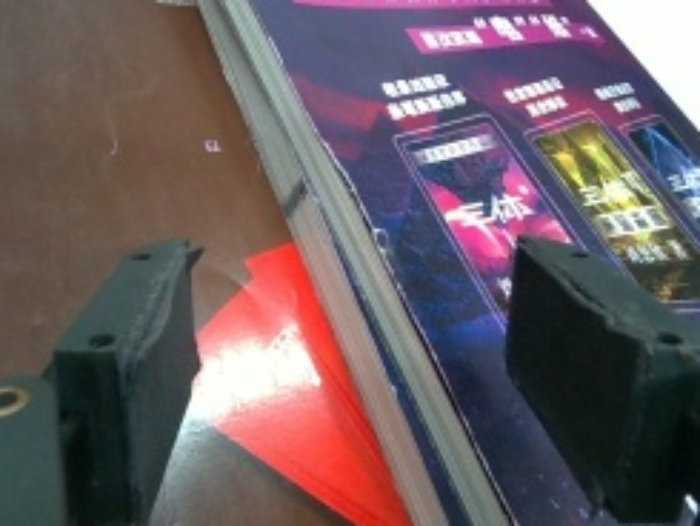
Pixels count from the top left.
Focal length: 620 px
(1) whether point (590, 481) is farther from the viewer than point (7, 172)
(Y/N)
Solution: N.
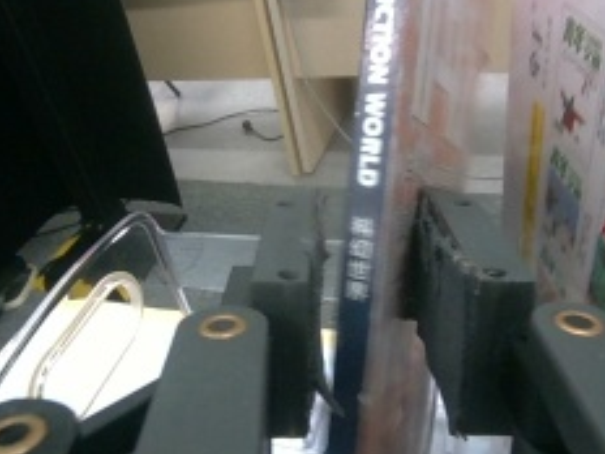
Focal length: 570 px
(2) whether point (212, 61) is farther from the viewer than point (478, 384)
(Y/N)
Solution: Y.
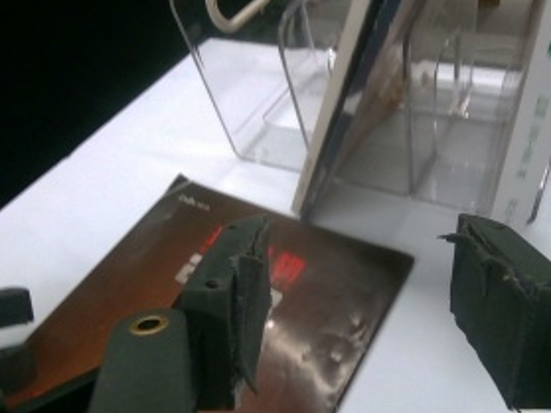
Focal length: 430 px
(3) whether point (342, 350) is farther from the viewer than the white-spined book near (546, 89)
(Y/N)
Solution: Y.
